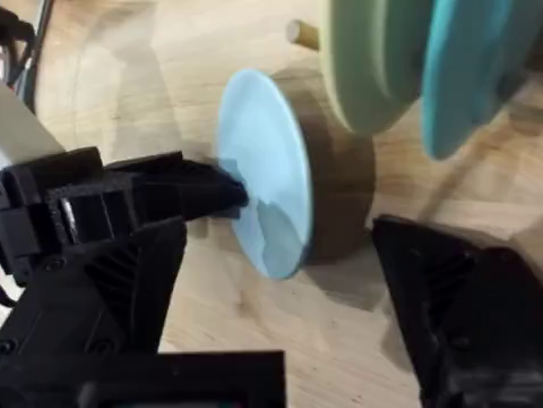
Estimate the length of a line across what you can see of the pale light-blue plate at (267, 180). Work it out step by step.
True size ≈ 10.9 cm
Edge pixels: (243, 69), (289, 276)
Apparent size = sqrt((289 - 243)^2 + (276 - 69)^2) = 212 px
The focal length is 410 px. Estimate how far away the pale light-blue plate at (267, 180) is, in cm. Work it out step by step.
Distance = focal length * true size / apparent size = 410 * 10.9 / 212 = 21.1 cm
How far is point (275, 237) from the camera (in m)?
0.22
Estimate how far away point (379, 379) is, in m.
0.22
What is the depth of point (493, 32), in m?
0.08
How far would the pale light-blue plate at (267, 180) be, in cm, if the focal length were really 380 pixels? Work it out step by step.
Distance = focal length * true size / apparent size = 380 * 10.9 / 212 = 19.5 cm
